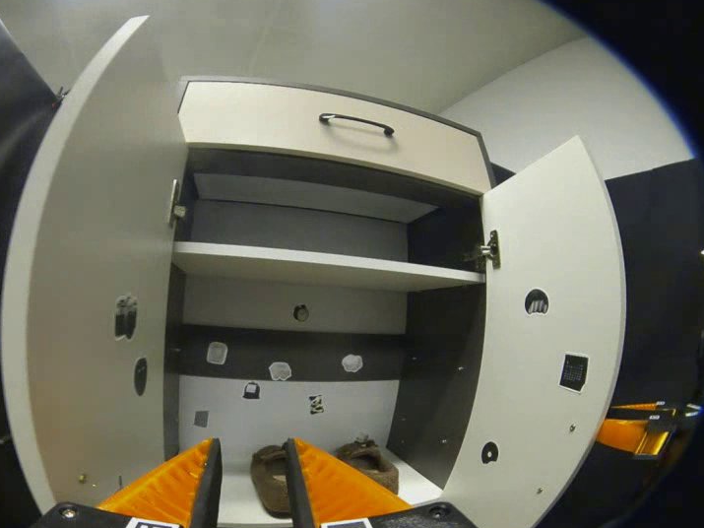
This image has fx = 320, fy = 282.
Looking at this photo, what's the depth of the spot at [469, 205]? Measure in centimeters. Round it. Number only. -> 54
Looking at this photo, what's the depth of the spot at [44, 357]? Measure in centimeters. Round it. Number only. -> 7
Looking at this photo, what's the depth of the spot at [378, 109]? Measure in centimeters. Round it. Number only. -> 46
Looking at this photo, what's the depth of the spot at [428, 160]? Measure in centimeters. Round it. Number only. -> 47
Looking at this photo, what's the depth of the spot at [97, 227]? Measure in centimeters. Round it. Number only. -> 13
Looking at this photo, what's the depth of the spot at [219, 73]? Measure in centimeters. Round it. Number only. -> 144
